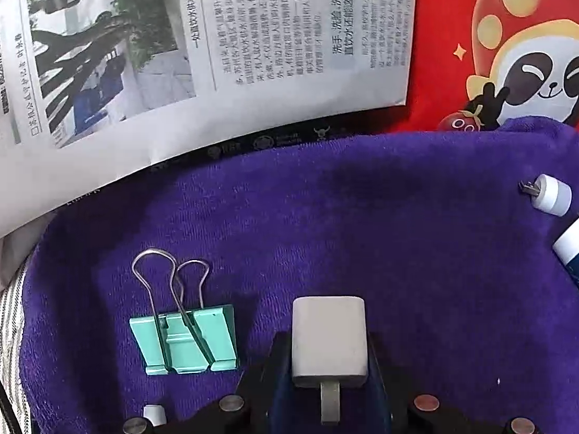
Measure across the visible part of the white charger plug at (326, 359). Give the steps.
Actual size ≈ 2.5 cm
Edges: (292, 360), (367, 359)
Size in pixels = √((367 - 292)² + (360 - 359)²) = 75 px
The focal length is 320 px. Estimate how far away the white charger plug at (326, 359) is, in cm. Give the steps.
Depth = focal length · actual size / size in pixels = 320 · 2.5 / 75 = 10.7 cm
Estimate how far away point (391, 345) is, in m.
0.13
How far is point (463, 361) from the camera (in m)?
0.13
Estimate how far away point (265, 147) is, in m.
0.14
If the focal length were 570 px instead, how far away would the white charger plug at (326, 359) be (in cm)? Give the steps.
Depth = focal length · actual size / size in pixels = 570 · 2.5 / 75 = 19.0 cm
